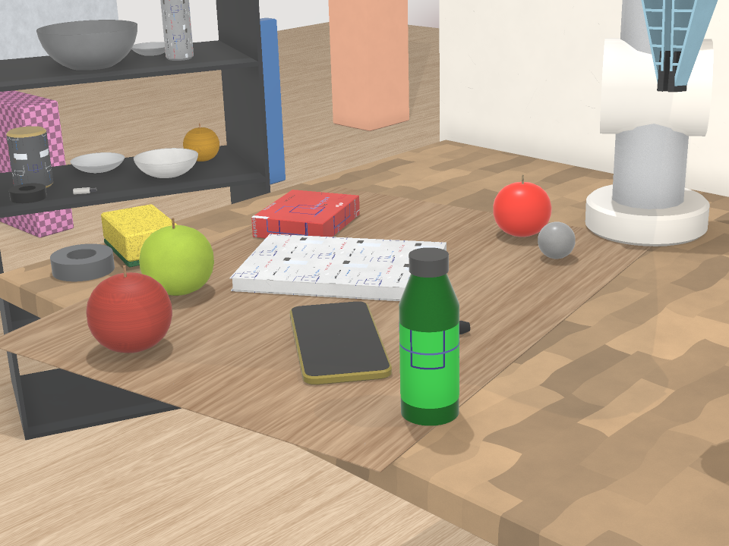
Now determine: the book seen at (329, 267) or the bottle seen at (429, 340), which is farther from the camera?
the book
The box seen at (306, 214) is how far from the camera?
It's roughly 127.6 cm from the lens.
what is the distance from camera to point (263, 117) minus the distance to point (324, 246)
By about 90.0 cm.
